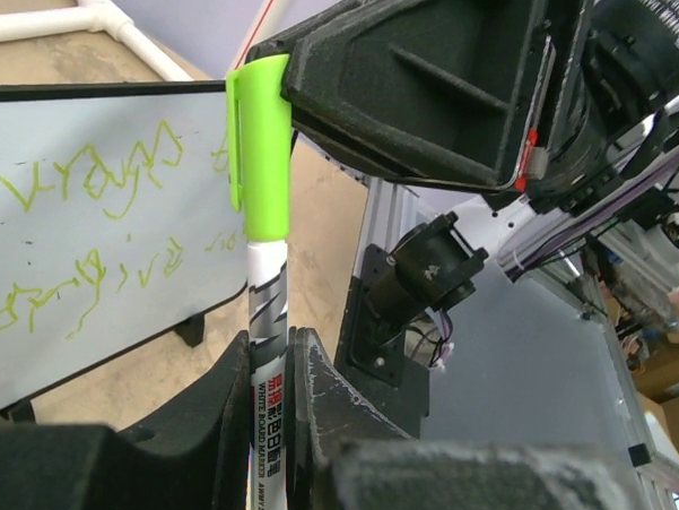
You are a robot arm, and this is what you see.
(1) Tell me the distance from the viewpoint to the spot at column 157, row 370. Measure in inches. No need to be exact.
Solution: 15 inches
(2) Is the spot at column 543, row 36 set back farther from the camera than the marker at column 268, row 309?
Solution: Yes
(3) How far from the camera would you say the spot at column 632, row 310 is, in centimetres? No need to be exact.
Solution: 166 centimetres
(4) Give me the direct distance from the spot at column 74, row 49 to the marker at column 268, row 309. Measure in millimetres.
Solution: 584 millimetres
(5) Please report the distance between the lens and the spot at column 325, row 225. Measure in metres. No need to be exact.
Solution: 0.65 metres
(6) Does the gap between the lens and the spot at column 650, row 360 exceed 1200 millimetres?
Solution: Yes
